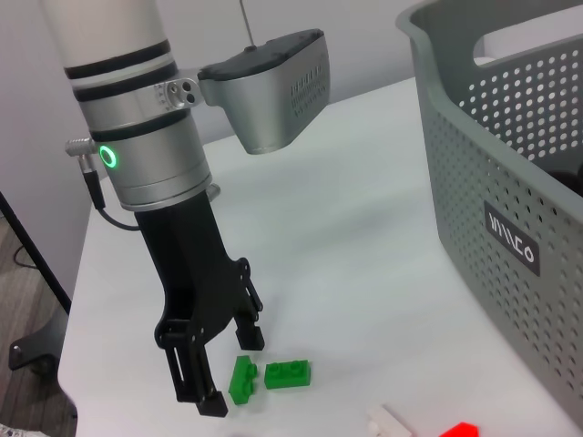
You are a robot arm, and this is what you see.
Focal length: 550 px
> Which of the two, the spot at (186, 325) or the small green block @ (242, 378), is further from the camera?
the small green block @ (242, 378)
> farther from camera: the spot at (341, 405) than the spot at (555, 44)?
no
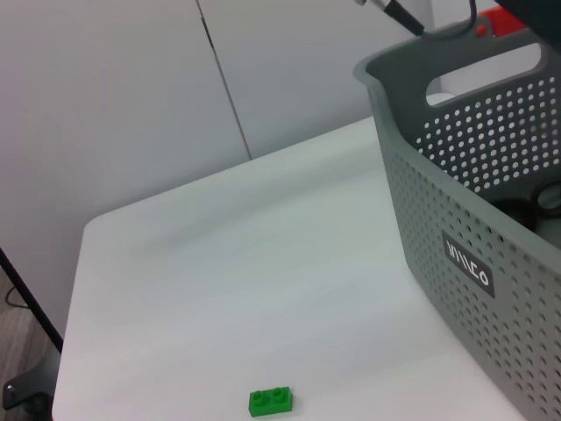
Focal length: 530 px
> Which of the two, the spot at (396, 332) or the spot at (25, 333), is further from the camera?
the spot at (25, 333)
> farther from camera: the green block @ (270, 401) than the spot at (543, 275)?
yes
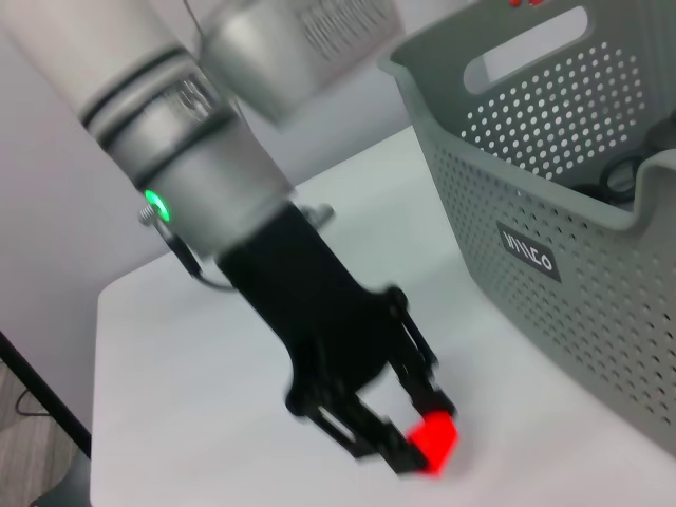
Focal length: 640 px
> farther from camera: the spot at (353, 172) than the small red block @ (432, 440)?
yes
